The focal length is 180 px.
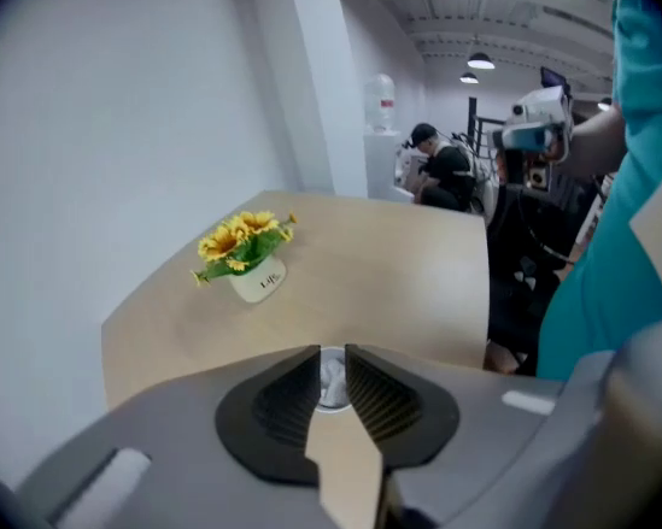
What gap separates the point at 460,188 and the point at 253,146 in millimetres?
1533

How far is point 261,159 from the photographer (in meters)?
0.811

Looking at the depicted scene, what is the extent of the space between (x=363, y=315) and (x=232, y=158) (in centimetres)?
83.7

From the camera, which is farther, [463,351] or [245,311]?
[245,311]

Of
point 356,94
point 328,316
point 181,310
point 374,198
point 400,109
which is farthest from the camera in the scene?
point 400,109

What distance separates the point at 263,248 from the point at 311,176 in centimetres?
86.9

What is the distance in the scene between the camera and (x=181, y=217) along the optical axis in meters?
0.578

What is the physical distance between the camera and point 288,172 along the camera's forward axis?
994mm

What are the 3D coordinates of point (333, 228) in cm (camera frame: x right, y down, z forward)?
(0.7, -10.4, 51.7)

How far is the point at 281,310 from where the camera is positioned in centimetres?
34.2

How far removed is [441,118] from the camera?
311.3 centimetres

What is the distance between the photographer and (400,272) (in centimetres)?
36.9

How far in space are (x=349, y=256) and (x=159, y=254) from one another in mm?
703

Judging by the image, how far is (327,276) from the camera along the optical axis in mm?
389

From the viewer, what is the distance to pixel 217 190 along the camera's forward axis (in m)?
0.677

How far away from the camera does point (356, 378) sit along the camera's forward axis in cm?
10.2

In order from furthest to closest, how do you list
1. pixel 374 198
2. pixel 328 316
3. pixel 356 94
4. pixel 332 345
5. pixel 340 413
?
pixel 374 198 > pixel 356 94 > pixel 328 316 > pixel 332 345 > pixel 340 413

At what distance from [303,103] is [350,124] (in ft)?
1.189

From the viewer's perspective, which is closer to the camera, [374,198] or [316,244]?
[316,244]

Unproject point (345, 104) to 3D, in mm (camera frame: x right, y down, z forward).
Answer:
(94, -955, 872)

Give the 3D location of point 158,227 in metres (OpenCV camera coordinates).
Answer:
(-0.636, -0.136, 0.510)

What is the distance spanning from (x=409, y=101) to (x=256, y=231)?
4109 millimetres

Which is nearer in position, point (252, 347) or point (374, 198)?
point (252, 347)
